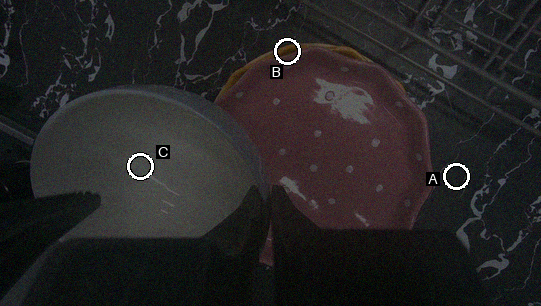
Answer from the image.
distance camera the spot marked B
22.6cm.
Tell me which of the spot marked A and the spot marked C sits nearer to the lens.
The spot marked C.
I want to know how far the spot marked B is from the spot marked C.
14.3cm.
